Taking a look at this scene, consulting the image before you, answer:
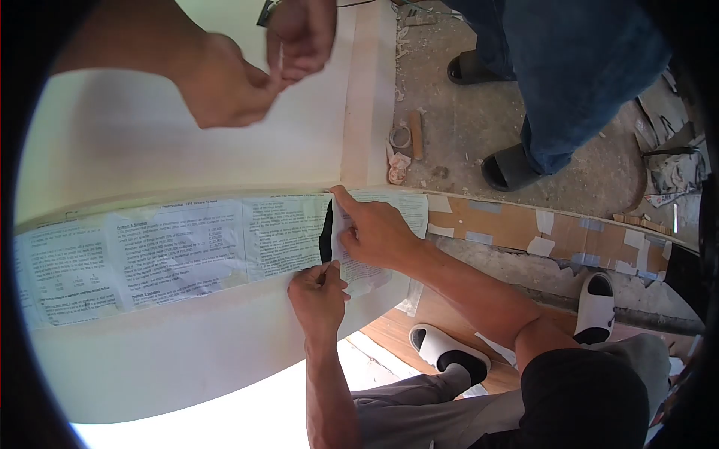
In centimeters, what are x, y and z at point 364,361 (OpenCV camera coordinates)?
(-0.9, 51.6, 81.1)

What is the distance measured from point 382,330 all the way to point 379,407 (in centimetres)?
43.3

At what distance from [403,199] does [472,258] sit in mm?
269

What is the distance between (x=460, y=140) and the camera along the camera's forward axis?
641 millimetres

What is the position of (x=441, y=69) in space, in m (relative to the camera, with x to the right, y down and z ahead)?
(0.261, -0.567, 0.624)

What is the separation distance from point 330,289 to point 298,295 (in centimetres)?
4.5

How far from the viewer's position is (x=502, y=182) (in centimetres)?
54.3

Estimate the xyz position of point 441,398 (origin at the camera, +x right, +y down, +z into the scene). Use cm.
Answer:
(16.7, 36.8, 39.0)

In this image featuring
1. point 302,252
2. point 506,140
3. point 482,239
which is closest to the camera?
point 302,252

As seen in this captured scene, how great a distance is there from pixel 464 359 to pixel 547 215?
1.394 ft

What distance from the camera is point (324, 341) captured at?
26.8 cm

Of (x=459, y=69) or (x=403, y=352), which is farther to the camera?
(x=403, y=352)

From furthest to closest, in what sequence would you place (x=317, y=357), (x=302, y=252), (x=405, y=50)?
(x=405, y=50)
(x=302, y=252)
(x=317, y=357)

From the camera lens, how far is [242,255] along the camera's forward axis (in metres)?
0.234

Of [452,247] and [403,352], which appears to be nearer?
[452,247]

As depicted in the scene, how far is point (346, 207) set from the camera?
31.6 cm

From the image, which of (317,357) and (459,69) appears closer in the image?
(317,357)

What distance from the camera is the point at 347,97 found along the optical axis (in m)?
0.731

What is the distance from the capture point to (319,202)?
315mm

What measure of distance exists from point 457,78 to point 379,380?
1.129 m

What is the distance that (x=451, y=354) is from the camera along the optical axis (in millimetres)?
531

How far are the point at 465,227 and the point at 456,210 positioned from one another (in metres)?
0.047

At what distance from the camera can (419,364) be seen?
667mm
